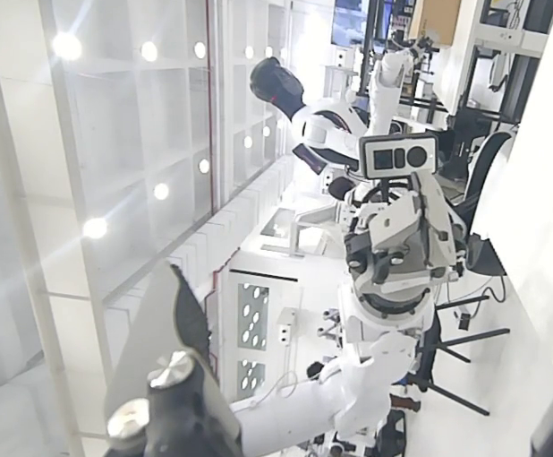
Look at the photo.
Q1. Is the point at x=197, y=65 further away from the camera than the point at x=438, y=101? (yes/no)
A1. Yes.

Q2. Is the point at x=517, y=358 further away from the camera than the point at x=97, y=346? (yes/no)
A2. No.

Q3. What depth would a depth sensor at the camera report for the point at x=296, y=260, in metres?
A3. 5.75 meters.

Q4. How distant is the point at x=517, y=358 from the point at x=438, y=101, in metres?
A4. 1.41 meters.

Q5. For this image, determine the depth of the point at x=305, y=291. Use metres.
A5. 5.70 meters.

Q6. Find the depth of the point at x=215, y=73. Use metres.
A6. 5.60 meters.

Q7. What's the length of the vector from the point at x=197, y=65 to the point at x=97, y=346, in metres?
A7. 3.43 meters.

